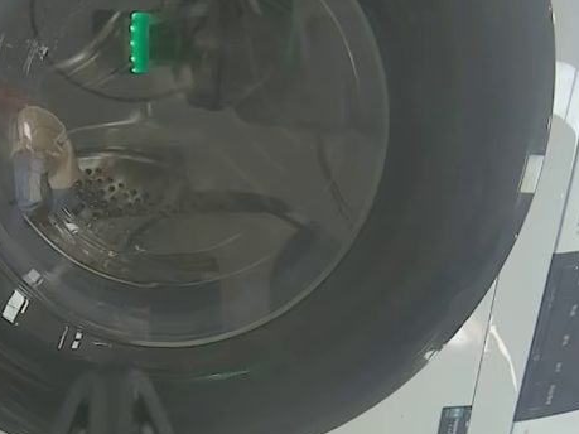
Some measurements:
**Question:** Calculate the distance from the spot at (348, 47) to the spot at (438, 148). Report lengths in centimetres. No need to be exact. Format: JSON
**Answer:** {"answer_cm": 9}

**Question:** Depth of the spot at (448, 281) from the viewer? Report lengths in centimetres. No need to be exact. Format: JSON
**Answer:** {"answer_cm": 45}

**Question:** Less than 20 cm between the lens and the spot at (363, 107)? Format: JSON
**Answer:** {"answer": false}

